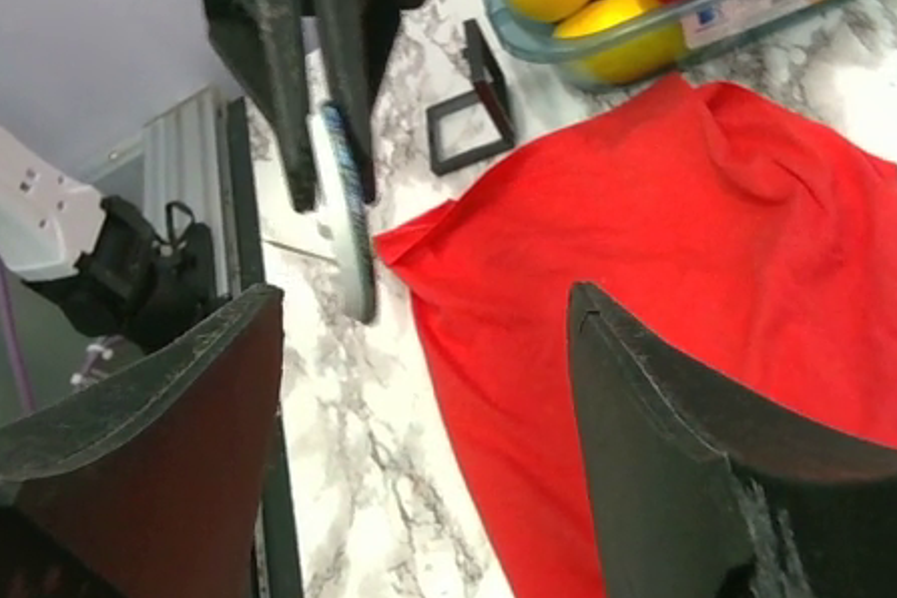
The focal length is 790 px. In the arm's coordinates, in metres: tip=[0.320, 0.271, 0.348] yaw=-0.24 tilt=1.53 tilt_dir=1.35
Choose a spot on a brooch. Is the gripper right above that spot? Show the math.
Brooch: at (346, 217)
Where the gripper would land: (423, 301)
Offset right in the image ≈ -0.002 m
Offset up in the image ≈ 0.003 m
Image right, in the arm's axes = (cos(yaw), sin(yaw)) = (cos(-0.24), sin(-0.24)) = (0.971, -0.238)
Image up, in the arm's axes = (-sin(yaw), cos(yaw)) = (0.238, 0.971)
Move = offset right · image right + offset up · image up = -0.002 · (0.971, -0.238) + 0.003 · (0.238, 0.971) = (-0.001, 0.003) m
Goal = tip + move = (0.320, 0.271) + (-0.001, 0.003) = (0.319, 0.274) m
Distance to move = √((-0.001)² + 0.003²) = 0.003 m
Lined up (within 0.02 m)? 0.003 < 0.02, so yes
